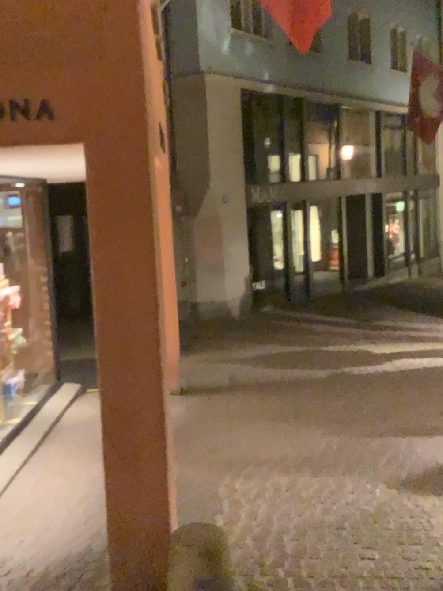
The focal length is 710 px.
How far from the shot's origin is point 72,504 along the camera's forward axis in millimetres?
4625

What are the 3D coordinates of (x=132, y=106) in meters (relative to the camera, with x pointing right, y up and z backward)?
(-0.39, 0.83, -3.06)

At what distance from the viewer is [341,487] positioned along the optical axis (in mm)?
4901

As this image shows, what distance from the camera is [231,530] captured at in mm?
4252

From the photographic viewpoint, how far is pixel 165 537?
3.30 meters

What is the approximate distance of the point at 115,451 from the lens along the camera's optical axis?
10.7 feet

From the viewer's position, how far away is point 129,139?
3069 millimetres

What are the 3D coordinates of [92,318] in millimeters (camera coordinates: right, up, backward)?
(-578, -103, -3182)

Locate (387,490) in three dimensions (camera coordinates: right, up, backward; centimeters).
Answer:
(109, -128, -484)

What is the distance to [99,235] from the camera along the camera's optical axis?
3.10m

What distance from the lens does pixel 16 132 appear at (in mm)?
3043

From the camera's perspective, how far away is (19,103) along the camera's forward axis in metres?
3.02
